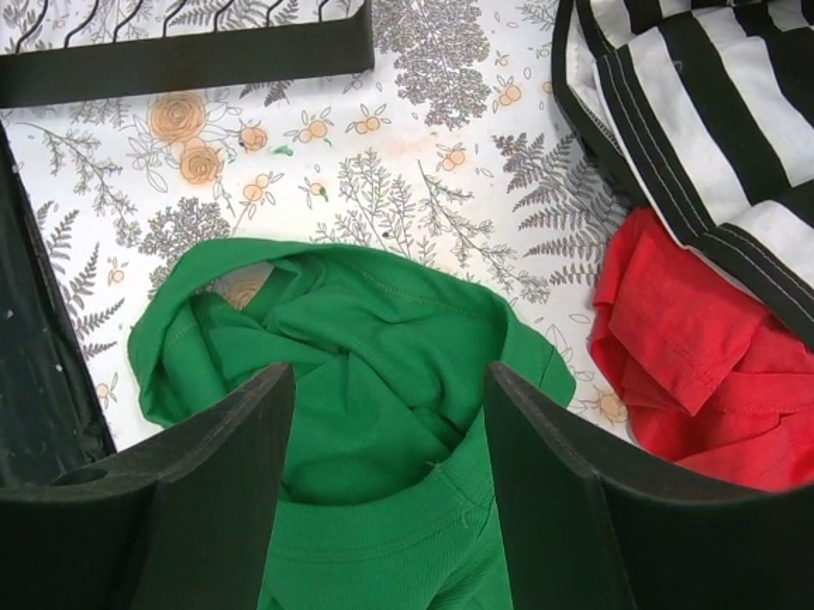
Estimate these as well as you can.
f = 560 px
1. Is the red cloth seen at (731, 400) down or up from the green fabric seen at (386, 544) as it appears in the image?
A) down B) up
B) up
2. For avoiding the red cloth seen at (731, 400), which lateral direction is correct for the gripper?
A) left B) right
A) left
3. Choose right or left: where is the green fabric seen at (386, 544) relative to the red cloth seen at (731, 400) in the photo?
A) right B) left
B) left
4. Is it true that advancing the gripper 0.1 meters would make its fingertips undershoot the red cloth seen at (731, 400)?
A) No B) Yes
A) No
